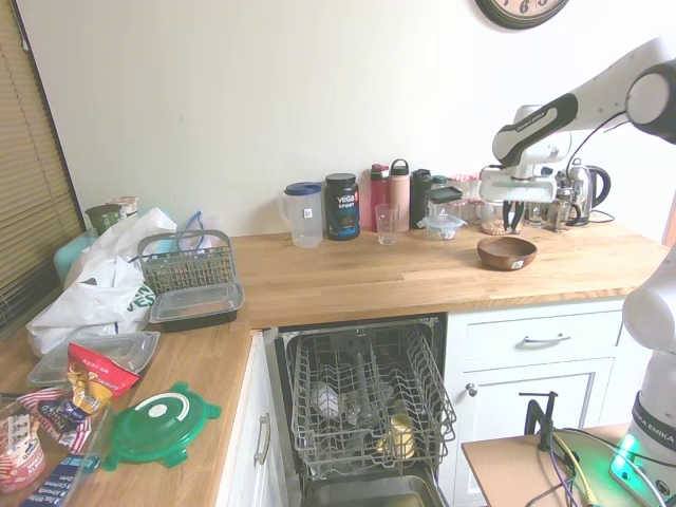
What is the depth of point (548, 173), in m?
1.107
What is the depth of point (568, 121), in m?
0.828
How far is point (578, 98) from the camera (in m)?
0.810
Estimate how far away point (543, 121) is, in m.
0.875
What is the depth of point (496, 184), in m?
1.159
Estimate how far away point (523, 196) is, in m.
1.160
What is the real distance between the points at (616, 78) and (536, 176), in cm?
40.3
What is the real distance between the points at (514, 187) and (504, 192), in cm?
3.0
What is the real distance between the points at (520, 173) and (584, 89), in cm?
32.2
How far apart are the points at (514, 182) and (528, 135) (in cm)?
23.6
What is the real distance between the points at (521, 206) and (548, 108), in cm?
37.0
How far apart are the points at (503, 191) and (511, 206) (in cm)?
5.5
